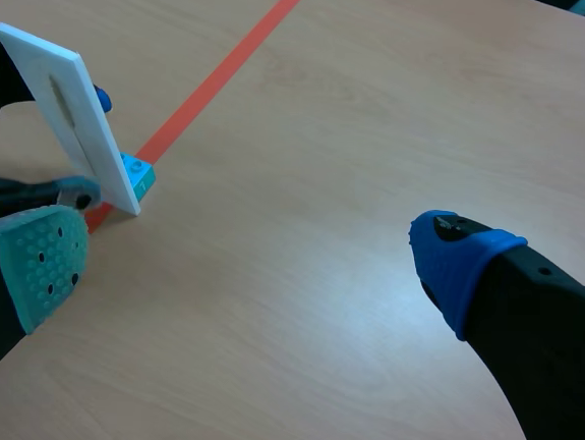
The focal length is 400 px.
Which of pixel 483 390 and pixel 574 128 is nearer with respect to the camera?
pixel 483 390

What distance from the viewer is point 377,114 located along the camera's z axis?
0.393 meters

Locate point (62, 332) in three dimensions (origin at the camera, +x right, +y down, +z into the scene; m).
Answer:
(-0.160, 0.078, 0.273)

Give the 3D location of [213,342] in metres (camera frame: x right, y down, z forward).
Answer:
(-0.055, 0.086, 0.278)

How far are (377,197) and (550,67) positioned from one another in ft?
0.933

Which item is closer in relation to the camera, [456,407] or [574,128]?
[456,407]

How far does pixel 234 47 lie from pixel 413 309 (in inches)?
12.69

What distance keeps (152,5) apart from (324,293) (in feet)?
1.271

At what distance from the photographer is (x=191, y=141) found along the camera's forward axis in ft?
1.186

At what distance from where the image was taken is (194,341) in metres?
0.277

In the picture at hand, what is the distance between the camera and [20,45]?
194 millimetres

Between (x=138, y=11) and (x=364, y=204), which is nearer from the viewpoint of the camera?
(x=364, y=204)

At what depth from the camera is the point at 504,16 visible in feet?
1.594

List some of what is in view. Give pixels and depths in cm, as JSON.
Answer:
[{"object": "tape", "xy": [240, 49], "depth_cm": 42.6}, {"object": "panel", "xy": [71, 110], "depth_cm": 22.3}]

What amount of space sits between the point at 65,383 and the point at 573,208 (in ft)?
1.402

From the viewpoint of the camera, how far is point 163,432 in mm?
249

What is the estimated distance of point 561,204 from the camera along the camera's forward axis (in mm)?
355

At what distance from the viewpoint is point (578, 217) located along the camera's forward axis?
35.0 cm
